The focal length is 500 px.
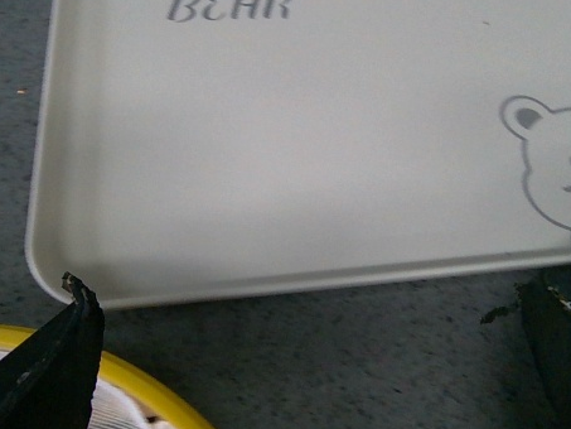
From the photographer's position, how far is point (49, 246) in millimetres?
220

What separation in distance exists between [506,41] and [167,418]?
32.9 cm

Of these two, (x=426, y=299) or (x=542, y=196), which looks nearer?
(x=426, y=299)

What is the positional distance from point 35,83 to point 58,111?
2.8 cm

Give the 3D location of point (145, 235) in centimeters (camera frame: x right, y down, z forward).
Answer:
(-6.5, 1.0, 23.1)

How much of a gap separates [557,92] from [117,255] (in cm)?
28.8

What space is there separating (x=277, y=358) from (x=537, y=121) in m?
0.219

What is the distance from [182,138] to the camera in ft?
0.861

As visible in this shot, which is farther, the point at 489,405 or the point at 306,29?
the point at 306,29

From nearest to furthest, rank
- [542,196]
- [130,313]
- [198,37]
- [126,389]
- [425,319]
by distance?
[126,389] → [130,313] → [425,319] → [542,196] → [198,37]

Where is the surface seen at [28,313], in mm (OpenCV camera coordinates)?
(-107, 41, 205)

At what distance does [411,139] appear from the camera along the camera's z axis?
0.288 meters

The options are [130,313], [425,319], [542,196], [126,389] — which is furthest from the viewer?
[542,196]

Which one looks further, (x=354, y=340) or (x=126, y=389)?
(x=354, y=340)

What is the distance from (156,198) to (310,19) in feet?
0.558

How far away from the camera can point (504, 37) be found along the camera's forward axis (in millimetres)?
351

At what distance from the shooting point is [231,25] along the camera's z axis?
1.034ft

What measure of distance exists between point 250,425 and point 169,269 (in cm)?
7.4

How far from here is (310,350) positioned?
21.8 centimetres

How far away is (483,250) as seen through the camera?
10.04 inches

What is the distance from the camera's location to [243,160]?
26.0 cm

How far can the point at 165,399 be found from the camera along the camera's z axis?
0.472 feet

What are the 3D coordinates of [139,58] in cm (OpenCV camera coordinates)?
(-8.6, -9.2, 28.9)
